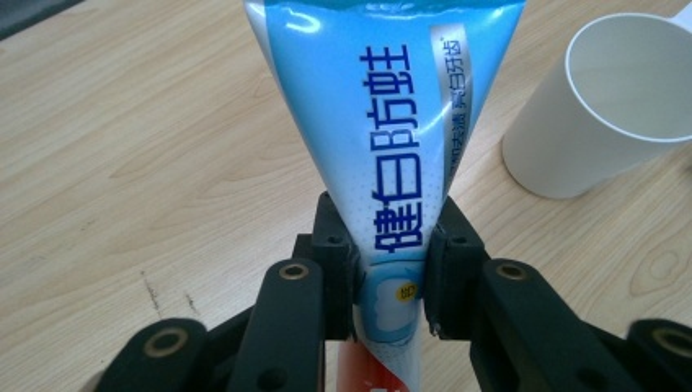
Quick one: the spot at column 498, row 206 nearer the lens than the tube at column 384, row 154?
No
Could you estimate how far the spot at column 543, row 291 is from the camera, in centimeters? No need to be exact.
Roughly 7cm
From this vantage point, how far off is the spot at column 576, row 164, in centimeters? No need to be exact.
Roughly 20cm
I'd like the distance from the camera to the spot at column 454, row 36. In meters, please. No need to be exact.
Roughly 0.08m
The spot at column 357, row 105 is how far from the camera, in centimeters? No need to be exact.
Roughly 8cm
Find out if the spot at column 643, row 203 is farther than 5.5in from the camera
Yes
